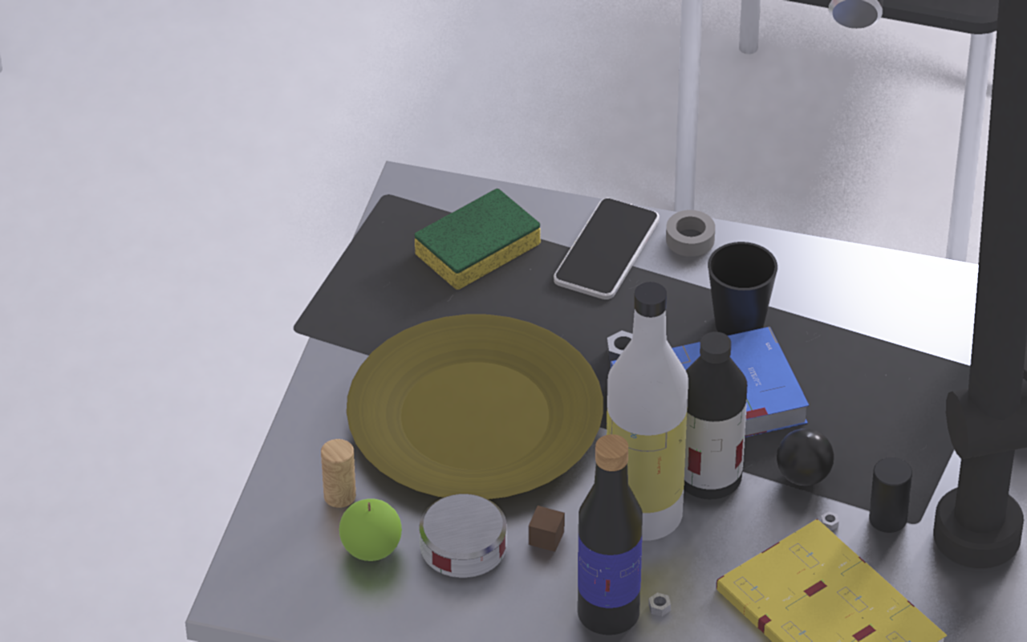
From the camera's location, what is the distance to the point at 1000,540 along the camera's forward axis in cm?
331.1

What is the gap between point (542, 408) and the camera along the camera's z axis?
11.420 ft

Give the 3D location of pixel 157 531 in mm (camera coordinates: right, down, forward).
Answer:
(-451, 267, 4355)

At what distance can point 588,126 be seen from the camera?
16.066ft

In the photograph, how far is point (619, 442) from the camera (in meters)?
3.137

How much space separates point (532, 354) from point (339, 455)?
274 mm

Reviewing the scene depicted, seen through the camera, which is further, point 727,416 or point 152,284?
point 152,284

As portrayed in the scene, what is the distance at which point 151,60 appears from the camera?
500.5 cm

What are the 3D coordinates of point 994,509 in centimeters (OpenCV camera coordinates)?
(46.1, 18.1, 329.7)

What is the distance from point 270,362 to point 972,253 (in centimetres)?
97.2

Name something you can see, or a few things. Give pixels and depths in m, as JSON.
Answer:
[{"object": "phone", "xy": [606, 248], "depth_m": 3.641}, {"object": "nut", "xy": [659, 599], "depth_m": 3.300}]

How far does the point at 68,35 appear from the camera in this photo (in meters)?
5.046

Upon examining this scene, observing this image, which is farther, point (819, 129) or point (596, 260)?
point (819, 129)

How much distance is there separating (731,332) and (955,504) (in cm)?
34.3

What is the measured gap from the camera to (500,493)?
3.380m

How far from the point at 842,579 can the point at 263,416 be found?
1.359 meters

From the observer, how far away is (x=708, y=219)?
3657 mm
